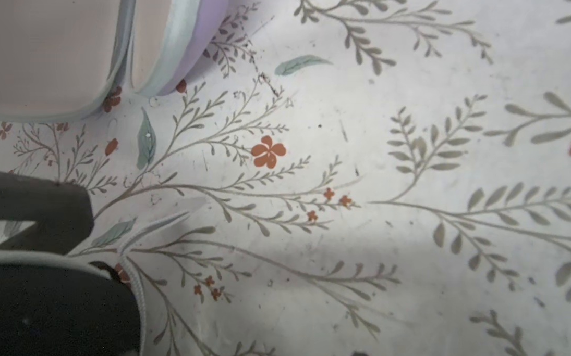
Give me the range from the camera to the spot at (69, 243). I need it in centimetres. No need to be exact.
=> Somewhere near 11 centimetres.
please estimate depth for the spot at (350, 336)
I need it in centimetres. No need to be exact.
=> It's roughly 12 centimetres from the lens.
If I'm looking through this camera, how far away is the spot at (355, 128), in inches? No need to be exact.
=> That's 6 inches.
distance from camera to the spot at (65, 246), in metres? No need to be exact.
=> 0.11 metres.
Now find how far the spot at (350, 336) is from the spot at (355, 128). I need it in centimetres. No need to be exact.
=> That's roughly 7 centimetres.
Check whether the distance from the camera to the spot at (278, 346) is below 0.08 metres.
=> No.
